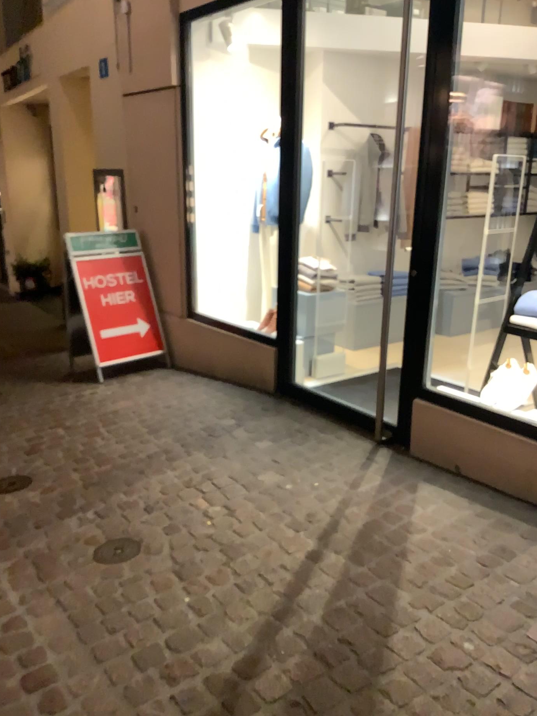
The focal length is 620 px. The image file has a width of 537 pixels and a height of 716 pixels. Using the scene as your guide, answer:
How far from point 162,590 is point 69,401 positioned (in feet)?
7.94

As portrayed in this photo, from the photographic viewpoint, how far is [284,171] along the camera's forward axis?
381 cm

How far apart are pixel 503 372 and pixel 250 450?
1.40 metres

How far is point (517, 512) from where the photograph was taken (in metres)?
2.72

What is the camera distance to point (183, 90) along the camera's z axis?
15.0ft

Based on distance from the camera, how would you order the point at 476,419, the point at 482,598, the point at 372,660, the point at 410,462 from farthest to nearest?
the point at 410,462 > the point at 476,419 > the point at 482,598 > the point at 372,660

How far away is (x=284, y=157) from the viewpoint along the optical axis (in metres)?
3.76

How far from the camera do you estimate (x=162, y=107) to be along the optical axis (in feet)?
15.8

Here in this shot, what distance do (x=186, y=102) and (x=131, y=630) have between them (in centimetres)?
376

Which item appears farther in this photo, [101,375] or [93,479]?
[101,375]

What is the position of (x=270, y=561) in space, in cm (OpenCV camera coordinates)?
(1, 79, 242)

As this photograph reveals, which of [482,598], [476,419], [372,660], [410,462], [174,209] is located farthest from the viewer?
[174,209]

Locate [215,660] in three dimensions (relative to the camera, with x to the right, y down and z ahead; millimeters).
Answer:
(-163, 922, 1915)

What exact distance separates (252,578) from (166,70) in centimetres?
390

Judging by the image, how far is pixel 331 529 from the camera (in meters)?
2.63

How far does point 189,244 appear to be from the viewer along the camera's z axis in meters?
4.86

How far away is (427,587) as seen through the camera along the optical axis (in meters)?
2.23

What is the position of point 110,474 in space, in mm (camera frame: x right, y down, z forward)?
(-815, 599, 3223)

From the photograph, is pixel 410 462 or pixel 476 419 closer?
pixel 476 419

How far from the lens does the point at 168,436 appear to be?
3689 millimetres

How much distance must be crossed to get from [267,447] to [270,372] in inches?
35.4

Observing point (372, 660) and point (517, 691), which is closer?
point (517, 691)

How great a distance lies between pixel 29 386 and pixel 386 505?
3132 millimetres
